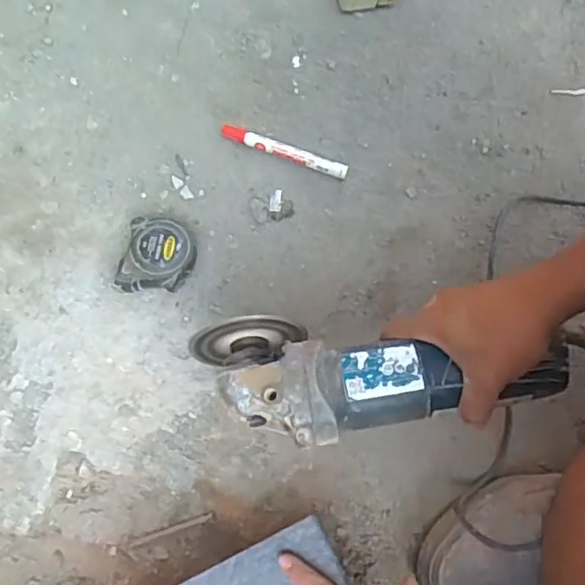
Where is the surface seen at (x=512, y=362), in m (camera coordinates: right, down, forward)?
(0.148, 0.047, 0.415)

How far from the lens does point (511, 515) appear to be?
0.566 metres

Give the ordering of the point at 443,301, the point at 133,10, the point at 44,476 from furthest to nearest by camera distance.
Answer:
the point at 133,10 > the point at 44,476 > the point at 443,301

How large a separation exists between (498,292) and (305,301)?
0.874ft

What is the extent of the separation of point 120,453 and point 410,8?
59.4 cm

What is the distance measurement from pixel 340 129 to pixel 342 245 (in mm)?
136

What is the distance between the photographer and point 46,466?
0.603 metres

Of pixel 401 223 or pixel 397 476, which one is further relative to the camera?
pixel 401 223

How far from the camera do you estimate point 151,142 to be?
0.701 metres

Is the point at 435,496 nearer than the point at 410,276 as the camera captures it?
Yes

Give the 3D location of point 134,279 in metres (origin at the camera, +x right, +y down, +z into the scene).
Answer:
(-0.157, -0.013, 0.614)

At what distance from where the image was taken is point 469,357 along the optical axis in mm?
429

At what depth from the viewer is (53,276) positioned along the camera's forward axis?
65.5 centimetres

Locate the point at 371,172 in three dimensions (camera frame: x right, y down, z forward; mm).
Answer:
(89, -136, 697)

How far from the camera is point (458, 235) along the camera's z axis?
2.229 feet

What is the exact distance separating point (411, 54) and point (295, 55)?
0.447 feet

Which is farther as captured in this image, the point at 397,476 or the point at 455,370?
the point at 397,476

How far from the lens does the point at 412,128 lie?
0.713 meters

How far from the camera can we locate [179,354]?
0.633 metres

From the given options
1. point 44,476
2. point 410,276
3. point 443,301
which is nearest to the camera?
point 443,301

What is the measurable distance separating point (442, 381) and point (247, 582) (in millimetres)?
237

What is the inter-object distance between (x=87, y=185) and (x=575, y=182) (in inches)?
21.57

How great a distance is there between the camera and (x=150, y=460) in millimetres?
612
